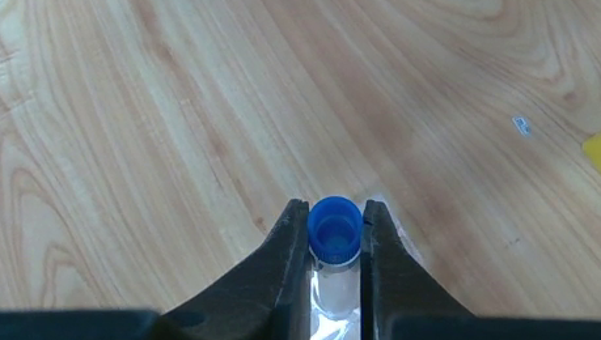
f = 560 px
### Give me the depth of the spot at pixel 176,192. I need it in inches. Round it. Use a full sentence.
The depth at the spot at pixel 176,192 is 9 inches.

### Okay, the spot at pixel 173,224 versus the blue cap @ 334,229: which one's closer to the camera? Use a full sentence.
For the spot at pixel 173,224 versus the blue cap @ 334,229, closer to the camera is the blue cap @ 334,229.

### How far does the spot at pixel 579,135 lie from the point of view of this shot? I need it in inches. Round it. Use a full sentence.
The picture puts the spot at pixel 579,135 at a depth of 8 inches.

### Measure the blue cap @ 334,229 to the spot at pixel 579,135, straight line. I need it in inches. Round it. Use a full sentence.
The distance of the blue cap @ 334,229 from the spot at pixel 579,135 is about 5 inches.

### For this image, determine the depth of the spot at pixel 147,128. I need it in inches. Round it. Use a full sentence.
In camera coordinates, the spot at pixel 147,128 has a depth of 10 inches.

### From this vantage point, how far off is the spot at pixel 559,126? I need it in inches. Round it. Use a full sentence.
The spot at pixel 559,126 lies at roughly 8 inches from the camera.

